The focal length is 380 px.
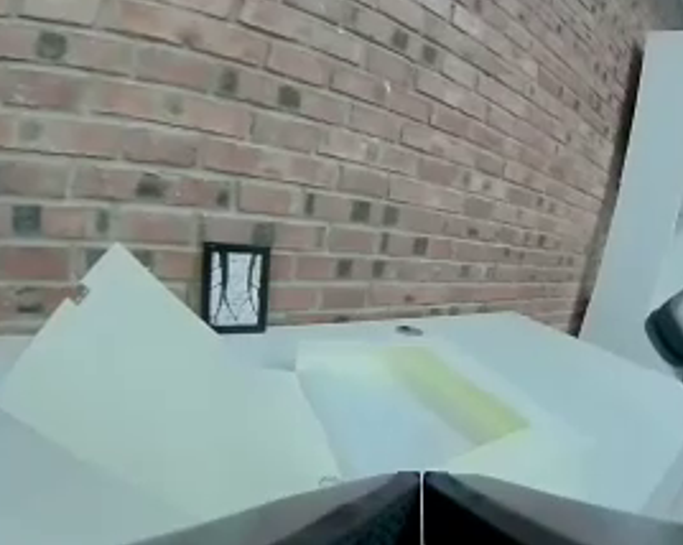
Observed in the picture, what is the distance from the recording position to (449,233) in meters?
0.910

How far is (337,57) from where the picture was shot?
64.6 centimetres

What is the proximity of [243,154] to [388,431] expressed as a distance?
0.475 meters

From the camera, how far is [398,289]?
870 mm

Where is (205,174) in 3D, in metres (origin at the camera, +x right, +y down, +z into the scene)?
(-0.216, -0.153, 0.598)

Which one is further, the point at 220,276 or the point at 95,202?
the point at 220,276

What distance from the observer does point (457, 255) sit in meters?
0.943

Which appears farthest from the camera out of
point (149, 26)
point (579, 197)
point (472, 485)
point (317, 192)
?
point (579, 197)

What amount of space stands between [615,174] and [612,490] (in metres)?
1.450

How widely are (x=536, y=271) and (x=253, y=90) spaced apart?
101.8cm

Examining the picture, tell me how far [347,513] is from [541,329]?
3.419 feet

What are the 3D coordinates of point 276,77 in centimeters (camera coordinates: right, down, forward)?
(-11.4, -32.0, 60.7)

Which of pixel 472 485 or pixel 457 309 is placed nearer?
pixel 472 485

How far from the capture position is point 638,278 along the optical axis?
1.172m

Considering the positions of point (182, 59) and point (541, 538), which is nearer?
point (541, 538)

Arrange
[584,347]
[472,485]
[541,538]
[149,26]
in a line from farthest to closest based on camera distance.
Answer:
1. [584,347]
2. [149,26]
3. [472,485]
4. [541,538]

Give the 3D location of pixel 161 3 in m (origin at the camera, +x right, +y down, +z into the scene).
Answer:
(-0.273, -0.386, 0.489)

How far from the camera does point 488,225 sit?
978mm

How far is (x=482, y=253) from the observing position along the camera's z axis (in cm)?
99.6

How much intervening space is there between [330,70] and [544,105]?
2.286ft

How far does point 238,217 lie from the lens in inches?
25.40

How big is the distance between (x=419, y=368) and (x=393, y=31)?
629mm

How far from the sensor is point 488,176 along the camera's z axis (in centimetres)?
92.6
